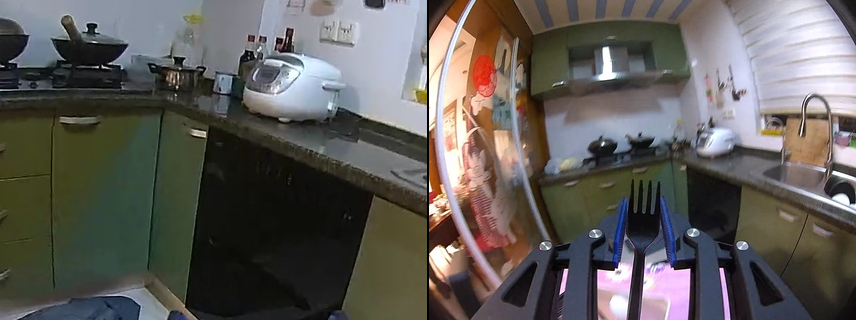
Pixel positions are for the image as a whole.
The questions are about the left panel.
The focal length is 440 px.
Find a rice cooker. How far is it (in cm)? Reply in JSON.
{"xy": [289, 84], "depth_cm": 127.0}
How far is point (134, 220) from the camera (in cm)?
160.9
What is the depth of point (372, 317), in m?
0.95
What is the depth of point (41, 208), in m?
1.33
